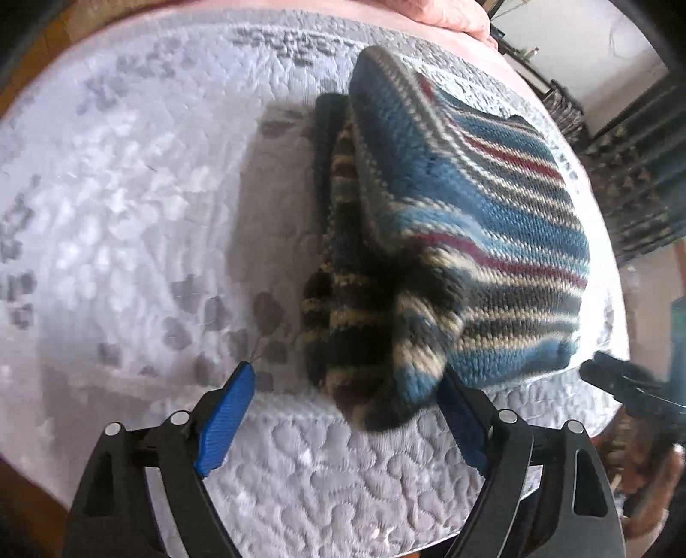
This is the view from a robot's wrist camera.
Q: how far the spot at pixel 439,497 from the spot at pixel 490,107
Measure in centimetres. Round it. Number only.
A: 52
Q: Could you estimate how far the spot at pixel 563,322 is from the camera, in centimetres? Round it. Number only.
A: 15
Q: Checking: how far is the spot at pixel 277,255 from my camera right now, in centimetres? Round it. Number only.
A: 16
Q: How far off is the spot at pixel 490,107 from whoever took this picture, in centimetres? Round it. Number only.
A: 31
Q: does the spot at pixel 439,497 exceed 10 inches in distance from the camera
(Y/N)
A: N
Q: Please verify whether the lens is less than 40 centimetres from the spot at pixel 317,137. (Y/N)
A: Y
